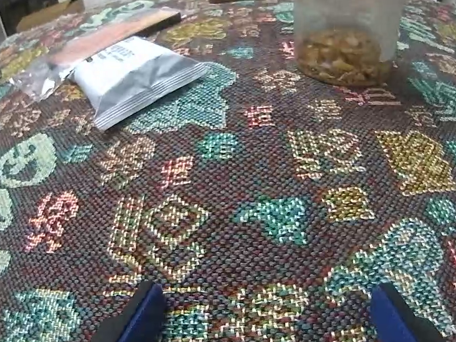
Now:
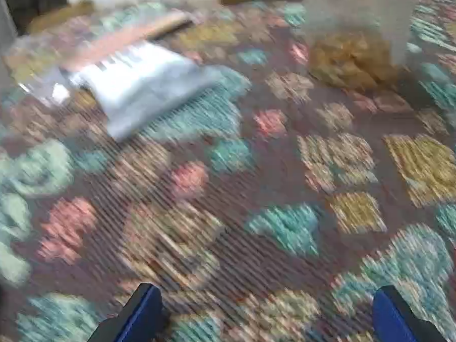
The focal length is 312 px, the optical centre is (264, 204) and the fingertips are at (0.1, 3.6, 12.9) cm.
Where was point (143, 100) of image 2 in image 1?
[131, 93]
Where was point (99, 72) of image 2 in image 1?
[88, 66]
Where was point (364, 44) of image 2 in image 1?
[354, 41]
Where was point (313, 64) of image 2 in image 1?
[302, 60]
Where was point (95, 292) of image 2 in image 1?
[81, 286]
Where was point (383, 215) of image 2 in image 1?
[373, 208]
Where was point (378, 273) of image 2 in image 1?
[370, 266]
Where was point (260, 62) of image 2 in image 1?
[249, 57]
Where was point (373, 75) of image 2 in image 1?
[362, 72]
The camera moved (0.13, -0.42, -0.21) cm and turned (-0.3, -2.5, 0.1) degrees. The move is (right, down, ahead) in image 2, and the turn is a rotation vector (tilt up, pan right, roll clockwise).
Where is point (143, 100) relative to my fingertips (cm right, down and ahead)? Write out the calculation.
In image 1: (131, 93)
Lens distortion: too large to triangulate
Depth ≈ 18.7 cm
Right of the camera ≈ -8.0 cm
Down from the camera ≈ -6.9 cm
Offset = (right, down, depth) - fingertips = (-8.0, -6.9, 18.7) - (0.1, 3.6, 12.9) = (-8.1, -10.5, 5.8) cm
Is that point where the fingertips would close? no
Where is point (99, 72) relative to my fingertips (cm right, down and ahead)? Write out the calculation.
In image 1: (88, 66)
Lens distortion: too large to triangulate
Depth ≈ 21.5 cm
Right of the camera ≈ -13.6 cm
Down from the camera ≈ -10.9 cm
Offset = (right, down, depth) - fingertips = (-13.6, -10.9, 21.5) - (0.1, 3.6, 12.9) = (-13.7, -14.5, 8.6) cm
Is that point where the fingertips would close? no
